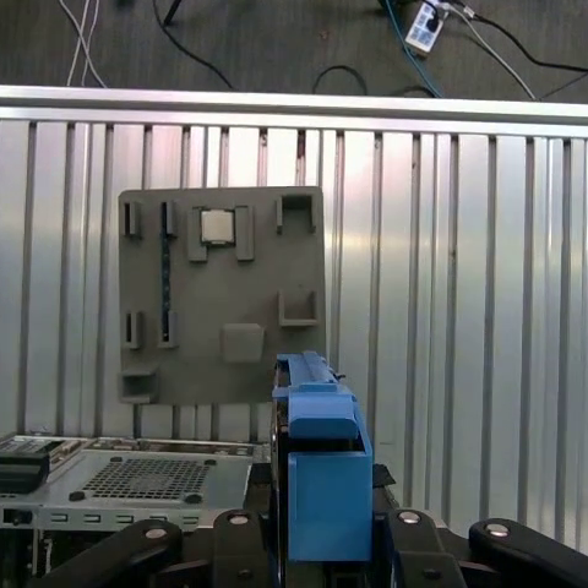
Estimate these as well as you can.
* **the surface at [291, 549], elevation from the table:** 382 millimetres.
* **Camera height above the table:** 502 millimetres.
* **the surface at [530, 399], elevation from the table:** 0 millimetres.
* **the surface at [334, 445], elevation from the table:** 373 millimetres.
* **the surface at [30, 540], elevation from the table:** 27 millimetres.
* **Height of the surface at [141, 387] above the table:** 28 millimetres.
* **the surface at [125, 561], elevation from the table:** 405 millimetres.
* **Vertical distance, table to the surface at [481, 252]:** 0 millimetres.
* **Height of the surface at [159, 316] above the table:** 33 millimetres.
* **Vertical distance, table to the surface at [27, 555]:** 26 millimetres.
